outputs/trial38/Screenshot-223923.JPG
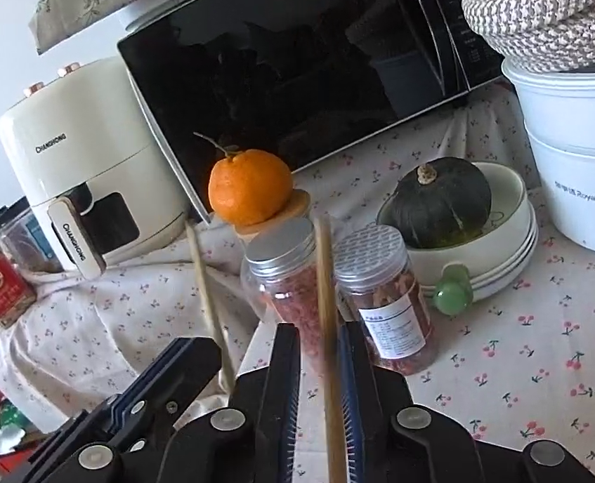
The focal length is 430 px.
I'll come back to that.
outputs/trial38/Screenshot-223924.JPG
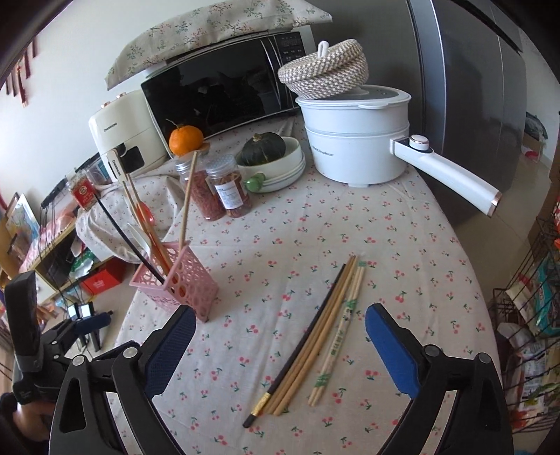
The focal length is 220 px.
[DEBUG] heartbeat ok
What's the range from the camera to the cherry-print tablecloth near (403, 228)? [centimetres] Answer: Approx. 31 cm
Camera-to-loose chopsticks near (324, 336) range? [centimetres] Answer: Approx. 23 cm
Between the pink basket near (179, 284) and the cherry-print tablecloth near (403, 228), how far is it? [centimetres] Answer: Approx. 34 cm
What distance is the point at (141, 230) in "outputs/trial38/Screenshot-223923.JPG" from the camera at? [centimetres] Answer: Approx. 59 cm
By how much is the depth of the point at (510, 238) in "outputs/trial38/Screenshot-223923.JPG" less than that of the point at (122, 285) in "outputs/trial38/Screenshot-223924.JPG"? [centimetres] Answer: 52 cm
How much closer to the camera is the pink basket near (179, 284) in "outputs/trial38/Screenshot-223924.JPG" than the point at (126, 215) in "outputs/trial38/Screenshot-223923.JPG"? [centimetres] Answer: 33 cm
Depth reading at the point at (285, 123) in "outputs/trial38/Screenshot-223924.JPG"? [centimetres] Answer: Approx. 58 cm
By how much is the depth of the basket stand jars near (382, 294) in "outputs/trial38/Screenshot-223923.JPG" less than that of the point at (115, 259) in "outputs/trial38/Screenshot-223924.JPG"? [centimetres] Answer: 55 cm
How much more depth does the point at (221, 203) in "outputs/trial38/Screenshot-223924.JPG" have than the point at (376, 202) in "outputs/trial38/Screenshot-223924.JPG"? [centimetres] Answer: Approx. 7 cm
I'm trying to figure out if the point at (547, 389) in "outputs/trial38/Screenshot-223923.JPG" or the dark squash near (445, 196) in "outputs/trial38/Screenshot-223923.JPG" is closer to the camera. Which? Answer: The point at (547, 389) in "outputs/trial38/Screenshot-223923.JPG"
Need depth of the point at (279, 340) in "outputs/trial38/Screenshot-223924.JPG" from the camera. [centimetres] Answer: Approx. 25 cm
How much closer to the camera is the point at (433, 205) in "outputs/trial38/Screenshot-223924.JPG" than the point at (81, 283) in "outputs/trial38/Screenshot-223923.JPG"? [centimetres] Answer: 27 cm
